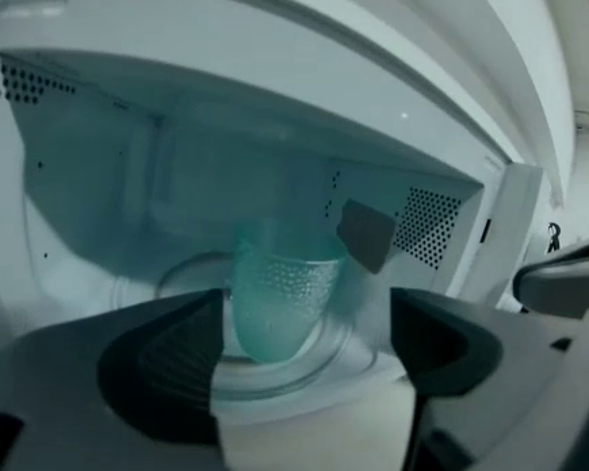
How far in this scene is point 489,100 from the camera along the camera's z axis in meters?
0.440

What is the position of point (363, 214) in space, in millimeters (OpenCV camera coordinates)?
(88, -25, 251)

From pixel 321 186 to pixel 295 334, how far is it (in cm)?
27.1

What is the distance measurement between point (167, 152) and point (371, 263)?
315 millimetres

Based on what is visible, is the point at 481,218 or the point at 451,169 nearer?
the point at 451,169

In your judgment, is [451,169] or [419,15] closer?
[451,169]

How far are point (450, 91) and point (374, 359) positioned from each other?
22.5 centimetres

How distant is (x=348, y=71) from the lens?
0.185 ft

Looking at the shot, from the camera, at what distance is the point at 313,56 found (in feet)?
0.168

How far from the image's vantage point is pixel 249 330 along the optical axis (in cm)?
13.5

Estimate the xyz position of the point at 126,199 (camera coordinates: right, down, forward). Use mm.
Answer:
(-229, -38, 238)

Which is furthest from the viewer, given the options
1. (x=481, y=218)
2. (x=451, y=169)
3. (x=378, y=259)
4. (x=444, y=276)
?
(x=378, y=259)

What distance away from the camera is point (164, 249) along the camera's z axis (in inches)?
10.55

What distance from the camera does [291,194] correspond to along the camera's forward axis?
34.9 centimetres

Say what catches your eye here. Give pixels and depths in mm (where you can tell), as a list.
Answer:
- glass turntable (331, 352)
- translucent teal cup (279, 305): 120 mm

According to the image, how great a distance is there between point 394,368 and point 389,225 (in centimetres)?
14.6

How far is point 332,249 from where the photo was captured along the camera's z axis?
143 millimetres

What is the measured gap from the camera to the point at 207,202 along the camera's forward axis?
12.12 inches
